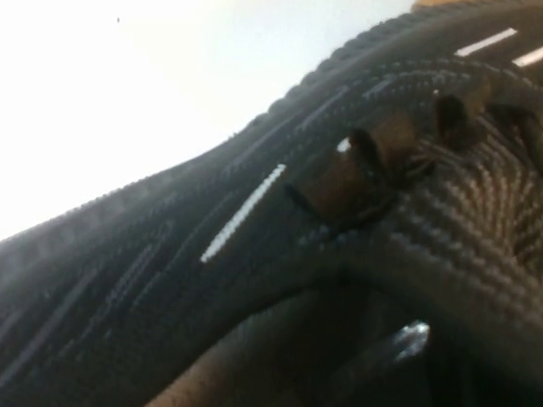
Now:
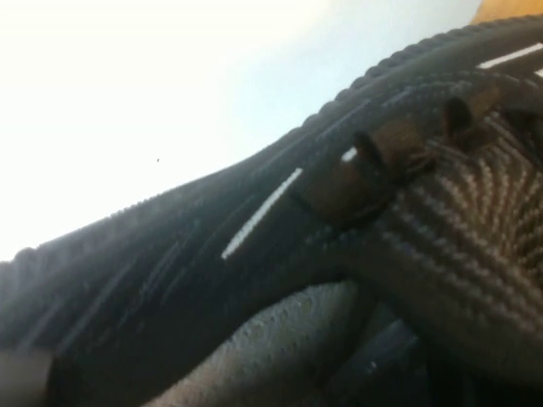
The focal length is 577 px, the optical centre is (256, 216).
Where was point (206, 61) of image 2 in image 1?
out of view
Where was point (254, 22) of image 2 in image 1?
out of view
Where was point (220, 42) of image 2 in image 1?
out of view
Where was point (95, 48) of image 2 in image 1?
out of view
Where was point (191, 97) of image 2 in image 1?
out of view
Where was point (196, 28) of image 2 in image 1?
out of view
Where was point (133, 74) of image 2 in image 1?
out of view
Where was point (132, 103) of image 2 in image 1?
out of view
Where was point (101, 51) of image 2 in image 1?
out of view
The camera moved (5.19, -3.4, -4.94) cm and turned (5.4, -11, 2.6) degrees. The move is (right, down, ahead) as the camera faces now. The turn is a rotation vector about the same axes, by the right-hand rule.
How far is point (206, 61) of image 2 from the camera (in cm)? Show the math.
In image 1: out of view, so can't triangulate
Depth ≈ 45.7 cm
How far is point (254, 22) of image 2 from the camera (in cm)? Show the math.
In image 1: out of view, so can't triangulate
Depth ≈ 44.2 cm
